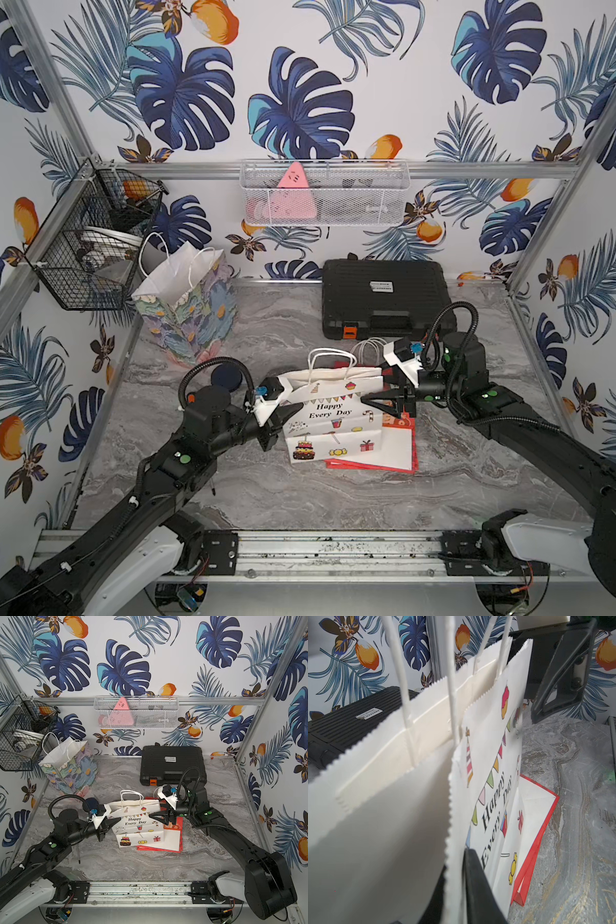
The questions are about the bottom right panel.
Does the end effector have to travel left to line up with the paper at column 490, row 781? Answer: No
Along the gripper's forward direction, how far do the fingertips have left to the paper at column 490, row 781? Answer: 4 centimeters
